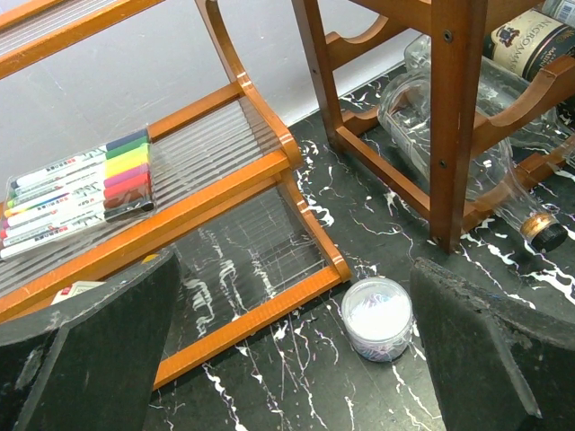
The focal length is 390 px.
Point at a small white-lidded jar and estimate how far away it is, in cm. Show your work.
Location: (376, 312)
Edges: (377, 277), (377, 361)
Apparent size = 361 - 277 = 84 px
True size ≈ 7.4 cm
Depth = focal length × true size / apparent size = 390 × 7.4 / 84 = 34.4 cm
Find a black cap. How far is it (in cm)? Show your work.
Location: (552, 237)
Edges: (535, 248), (564, 228)
Apparent size = √((564 - 535)² + (248 - 228)²) = 35 px
True size ≈ 2.8 cm
Depth = focal length × true size / apparent size = 390 × 2.8 / 35 = 31.2 cm
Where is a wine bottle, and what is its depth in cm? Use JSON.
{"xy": [533, 39], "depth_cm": 45.2}
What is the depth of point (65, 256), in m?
0.313
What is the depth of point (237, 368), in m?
0.383
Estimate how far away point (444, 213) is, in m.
0.359
